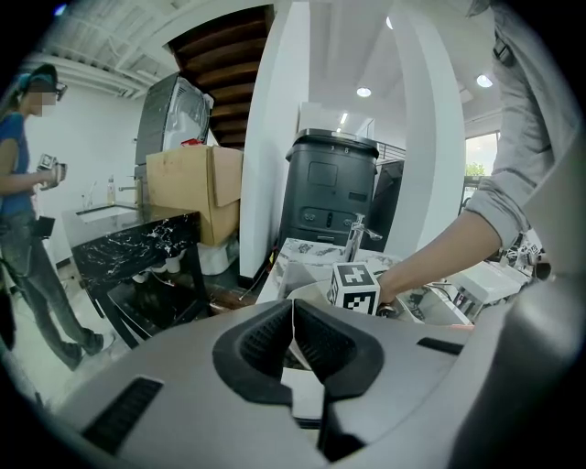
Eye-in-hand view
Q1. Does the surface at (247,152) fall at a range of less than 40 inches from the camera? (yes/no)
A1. yes

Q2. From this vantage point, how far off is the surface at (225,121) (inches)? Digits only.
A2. 74.2

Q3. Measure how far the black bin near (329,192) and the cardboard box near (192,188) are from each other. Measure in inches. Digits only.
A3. 28.0

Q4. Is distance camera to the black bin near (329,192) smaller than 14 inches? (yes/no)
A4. no

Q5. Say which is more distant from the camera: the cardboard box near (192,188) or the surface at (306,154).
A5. surface at (306,154)

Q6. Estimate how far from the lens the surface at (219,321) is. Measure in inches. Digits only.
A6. 2.6

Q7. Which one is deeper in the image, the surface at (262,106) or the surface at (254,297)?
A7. surface at (254,297)

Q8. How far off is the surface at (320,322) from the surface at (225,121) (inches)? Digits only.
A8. 115.4

